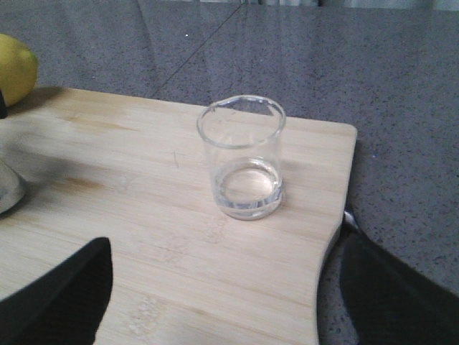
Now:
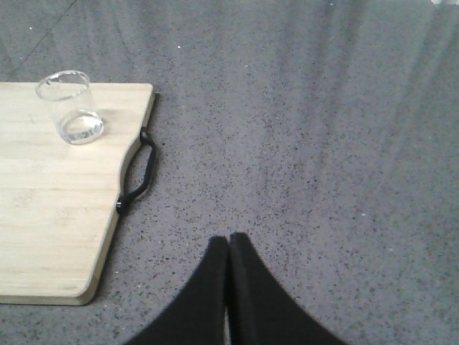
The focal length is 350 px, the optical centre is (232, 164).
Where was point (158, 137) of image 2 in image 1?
[367, 224]
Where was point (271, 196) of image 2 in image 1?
out of view
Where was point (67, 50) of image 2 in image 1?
[227, 65]
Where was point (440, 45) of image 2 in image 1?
out of view
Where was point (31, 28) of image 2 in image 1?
[187, 35]
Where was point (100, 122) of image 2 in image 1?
[278, 185]
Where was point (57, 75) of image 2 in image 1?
[230, 101]
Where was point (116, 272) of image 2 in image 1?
out of view
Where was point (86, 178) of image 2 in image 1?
[253, 300]
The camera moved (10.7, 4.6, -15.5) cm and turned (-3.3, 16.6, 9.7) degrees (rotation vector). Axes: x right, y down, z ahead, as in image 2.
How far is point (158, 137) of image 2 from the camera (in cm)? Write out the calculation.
Match in image 1: (367, 224)
Lens distortion: small
Without the rotation = (367, 224) rotated by (3.3, -16.6, -9.7) degrees = (265, 186)
Disparity in x = 265 − 158 = 107 px
Pixels from centre = 265 − 232 = 33 px
Depth = (focal length × move right − pixels from centre × move ahead) ÷ disparity = (350 × 10.7 − 33 × (-15.5)) ÷ 107 = (3745 − (-511.5)) ÷ 107 = 4256.5 ÷ 107 = 39.8 cm
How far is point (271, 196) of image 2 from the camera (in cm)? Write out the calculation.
Match in image 1: out of view, so can't triangulate
Depth by eye ≈ 33.7 cm
